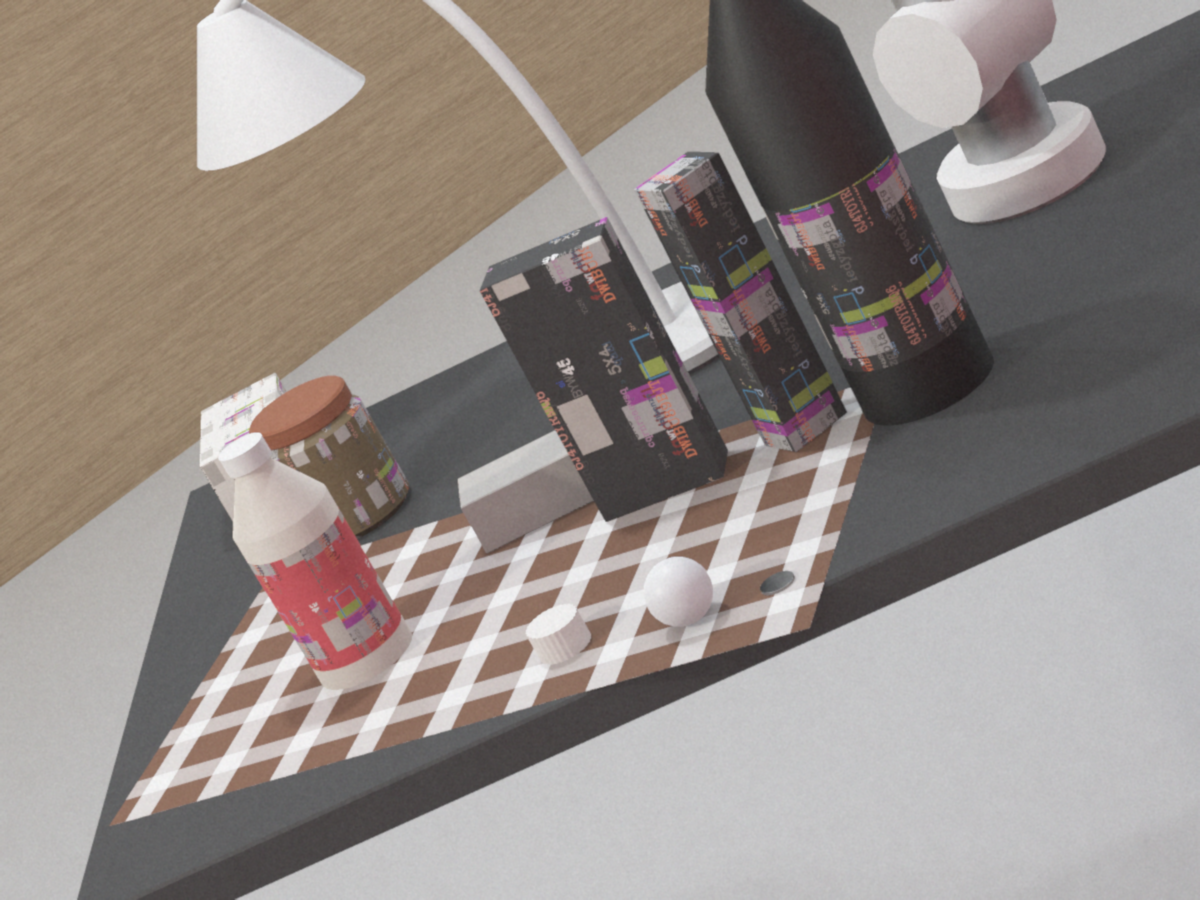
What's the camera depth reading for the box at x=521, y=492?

Around 1.73 m.

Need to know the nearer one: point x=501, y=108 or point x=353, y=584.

Point x=353, y=584.

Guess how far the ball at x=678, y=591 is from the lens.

Around 1.49 m.

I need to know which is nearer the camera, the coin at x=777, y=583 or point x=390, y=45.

The coin at x=777, y=583.

